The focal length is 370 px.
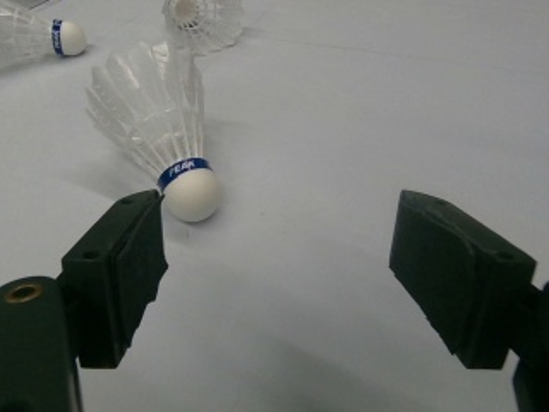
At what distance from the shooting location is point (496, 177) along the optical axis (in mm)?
189

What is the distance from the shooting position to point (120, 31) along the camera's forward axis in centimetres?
32.3

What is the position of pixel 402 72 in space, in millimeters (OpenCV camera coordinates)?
(86, -90, 259)

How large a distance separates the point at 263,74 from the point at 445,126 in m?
0.123

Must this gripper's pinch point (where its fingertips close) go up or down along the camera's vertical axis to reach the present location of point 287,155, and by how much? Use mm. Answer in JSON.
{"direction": "up", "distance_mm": 34}

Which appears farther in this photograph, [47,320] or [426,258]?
[426,258]

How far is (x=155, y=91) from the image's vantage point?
0.166m

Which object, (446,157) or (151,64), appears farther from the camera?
(446,157)

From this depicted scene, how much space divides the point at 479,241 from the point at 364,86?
194mm

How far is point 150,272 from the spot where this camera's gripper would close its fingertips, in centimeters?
4.2

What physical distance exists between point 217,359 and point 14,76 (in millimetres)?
281

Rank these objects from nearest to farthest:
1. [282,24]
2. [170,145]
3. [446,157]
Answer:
[170,145], [446,157], [282,24]

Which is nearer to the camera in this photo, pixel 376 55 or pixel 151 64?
pixel 151 64

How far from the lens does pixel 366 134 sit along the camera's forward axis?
0.213m

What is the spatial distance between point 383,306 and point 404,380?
26mm

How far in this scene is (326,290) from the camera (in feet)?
0.483

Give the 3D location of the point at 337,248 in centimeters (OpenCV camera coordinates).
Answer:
(2.6, 1.8, 16.1)

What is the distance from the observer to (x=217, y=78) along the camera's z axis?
0.261 m

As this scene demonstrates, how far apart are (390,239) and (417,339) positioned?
0.044 metres

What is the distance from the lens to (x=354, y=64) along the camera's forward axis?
26.8 centimetres

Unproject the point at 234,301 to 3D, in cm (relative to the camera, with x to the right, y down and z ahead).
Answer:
(-1.6, 3.7, 14.4)

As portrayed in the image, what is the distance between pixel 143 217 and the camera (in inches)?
3.26

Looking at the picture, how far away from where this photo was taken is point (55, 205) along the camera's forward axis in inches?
7.14

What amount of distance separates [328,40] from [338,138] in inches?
4.93

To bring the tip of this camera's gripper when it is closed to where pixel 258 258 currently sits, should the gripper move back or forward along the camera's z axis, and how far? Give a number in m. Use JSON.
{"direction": "forward", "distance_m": 0.045}

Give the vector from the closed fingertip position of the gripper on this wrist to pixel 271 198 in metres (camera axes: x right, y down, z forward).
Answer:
(-0.002, -0.010, 0.068)

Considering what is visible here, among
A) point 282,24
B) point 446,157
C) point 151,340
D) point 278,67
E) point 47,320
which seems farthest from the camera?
point 282,24
